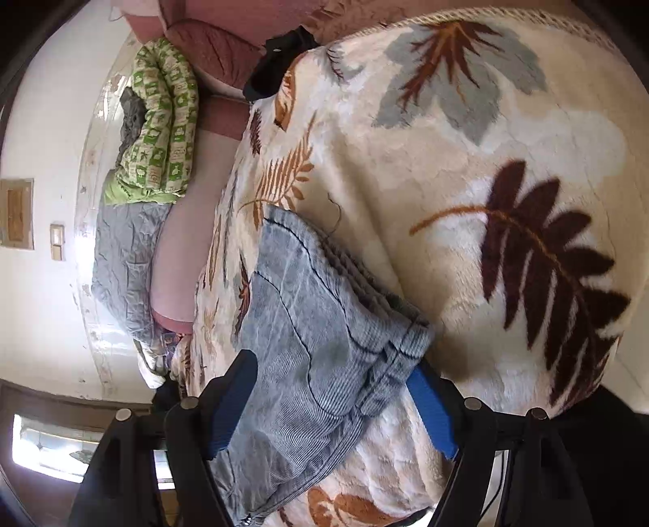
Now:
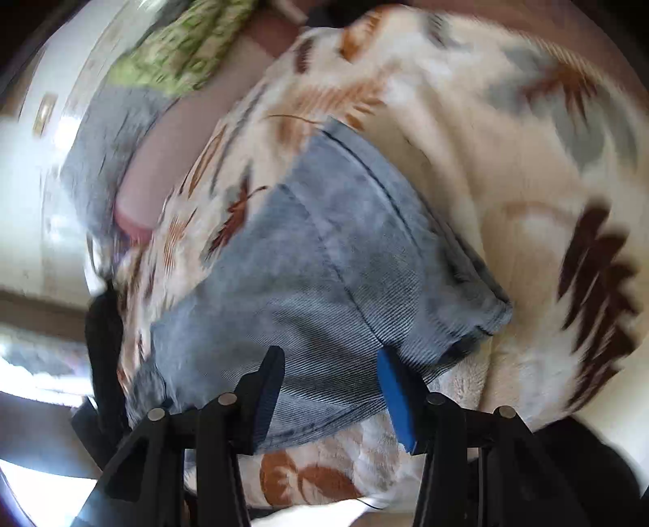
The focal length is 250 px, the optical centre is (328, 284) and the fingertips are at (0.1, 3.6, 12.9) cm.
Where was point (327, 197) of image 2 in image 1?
[285, 272]
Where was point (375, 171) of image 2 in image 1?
[304, 241]
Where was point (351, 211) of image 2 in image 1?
[297, 279]
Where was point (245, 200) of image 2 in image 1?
[247, 286]
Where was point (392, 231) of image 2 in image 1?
[316, 288]
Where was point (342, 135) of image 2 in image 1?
[279, 217]
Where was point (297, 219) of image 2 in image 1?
[274, 295]
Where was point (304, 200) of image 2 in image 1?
[271, 279]
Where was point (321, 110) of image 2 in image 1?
[276, 188]
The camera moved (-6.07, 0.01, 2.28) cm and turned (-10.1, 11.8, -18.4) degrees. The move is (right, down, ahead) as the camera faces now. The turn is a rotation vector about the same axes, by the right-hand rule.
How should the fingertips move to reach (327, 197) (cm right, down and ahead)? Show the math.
Same point in image 1: (285, 272)
Lens distortion: small
Without the rotation = (285, 272) rotated by (10.1, -11.8, 18.4) degrees = (242, 203)
Parallax in x = 242 − 327 = -85 px
Pixels from centre = 242 − 328 = -86 px
Depth = (focal length × move right − pixels from centre × move ahead) / parallax = (250 × (-6.07) − (-86) × 2.28) / (-85) = (-1517.5 − (-196.08)) / (-85) = -1321.42 / (-85) = 15.5 cm
Right of the camera ≈ -0.1 cm
Down from the camera ≈ -5.7 cm
From the fingertips = (right, down, depth) − fingertips = (-0.1, -5.7, 15.5) − (0.1, 3.6, 12.9) = (-0.2, -9.3, 2.6) cm
Between the fingers? no
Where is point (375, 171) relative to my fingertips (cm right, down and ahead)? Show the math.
Same point in image 1: (304, 241)
Lens distortion: small
Without the rotation = (304, 241) rotated by (10.1, -11.8, 18.4) degrees = (272, 177)
Parallax in x = 272 − 375 = -103 px
Pixels from centre = 272 − 328 = -56 px
Depth = (focal length × move right − pixels from centre × move ahead) / parallax = (250 × (-6.07) − (-56) × 2.28) / (-103) = (-1517.5 − (-127.68)) / (-103) = -1389.82 / (-103) = 13.5 cm
Right of the camera ≈ 2.8 cm
Down from the camera ≈ -6.7 cm
From the fingertips = (right, down, depth) − fingertips = (2.8, -6.7, 13.5) − (0.1, 3.6, 12.9) = (2.7, -10.3, 0.6) cm
Between the fingers? no
